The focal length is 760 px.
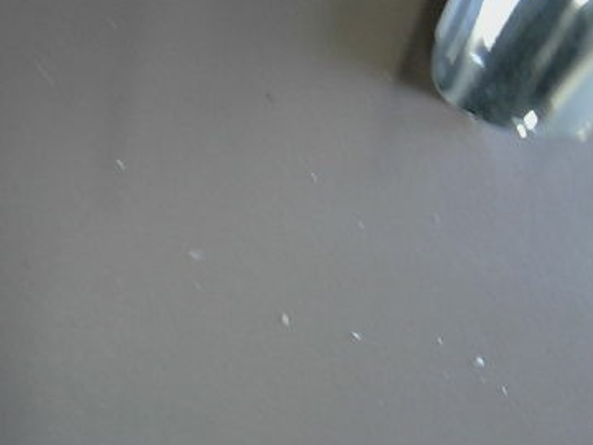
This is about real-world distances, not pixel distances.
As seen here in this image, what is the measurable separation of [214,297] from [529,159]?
12.9 centimetres

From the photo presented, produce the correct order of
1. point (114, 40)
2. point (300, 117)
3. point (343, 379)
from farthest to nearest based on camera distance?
point (343, 379), point (300, 117), point (114, 40)

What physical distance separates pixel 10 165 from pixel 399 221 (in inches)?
5.58

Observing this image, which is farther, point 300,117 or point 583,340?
point 583,340

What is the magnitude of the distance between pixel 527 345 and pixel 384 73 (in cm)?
12.4

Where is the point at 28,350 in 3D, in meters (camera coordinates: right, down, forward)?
(-0.096, 0.046, 0.269)

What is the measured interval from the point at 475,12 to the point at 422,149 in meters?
0.05

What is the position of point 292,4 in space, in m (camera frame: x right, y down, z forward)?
(-0.001, -0.075, 0.261)

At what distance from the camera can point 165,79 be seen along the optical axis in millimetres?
258

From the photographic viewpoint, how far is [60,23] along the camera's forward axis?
24.6 cm

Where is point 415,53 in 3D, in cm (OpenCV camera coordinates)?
(4.3, -6.1, 27.5)

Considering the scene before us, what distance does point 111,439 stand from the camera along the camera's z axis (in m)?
0.28

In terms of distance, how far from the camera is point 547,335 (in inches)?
12.34

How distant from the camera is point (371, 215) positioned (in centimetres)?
28.6

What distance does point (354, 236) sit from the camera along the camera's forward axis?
0.939 ft

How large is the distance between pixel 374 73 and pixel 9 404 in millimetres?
178

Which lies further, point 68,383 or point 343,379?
point 343,379

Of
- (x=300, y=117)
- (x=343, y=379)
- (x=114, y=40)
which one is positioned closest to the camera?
(x=114, y=40)

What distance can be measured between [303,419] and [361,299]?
0.05m

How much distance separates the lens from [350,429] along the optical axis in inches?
11.97

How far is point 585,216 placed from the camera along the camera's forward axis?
305 millimetres

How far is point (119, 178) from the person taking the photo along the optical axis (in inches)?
10.32
